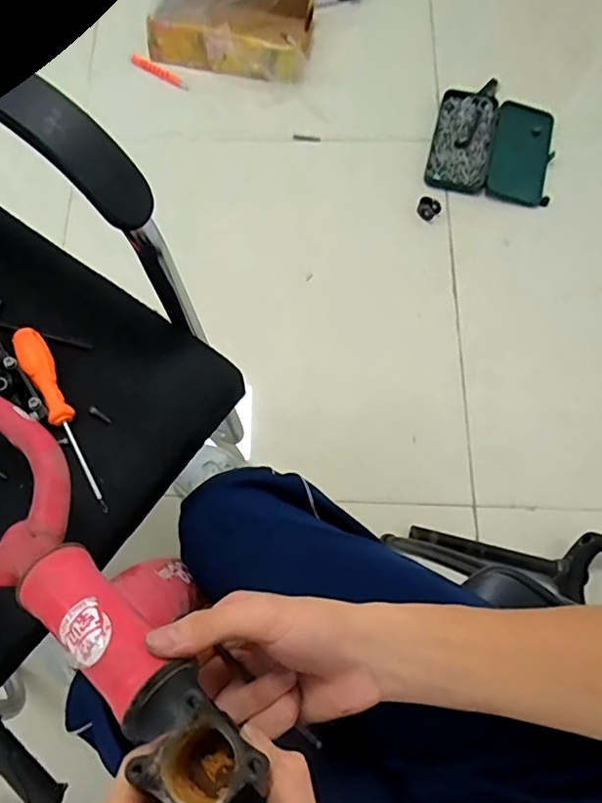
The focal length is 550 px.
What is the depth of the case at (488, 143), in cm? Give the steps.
Opposite edges: (432, 134), (551, 158)
Physical size ≈ 25.9 cm
Size in the image = √((551 - 432)² + (158 - 134)²) = 121 px
Depth = focal length × physical size / size in the image = 550 × 25.9 / 121 = 117.7 cm
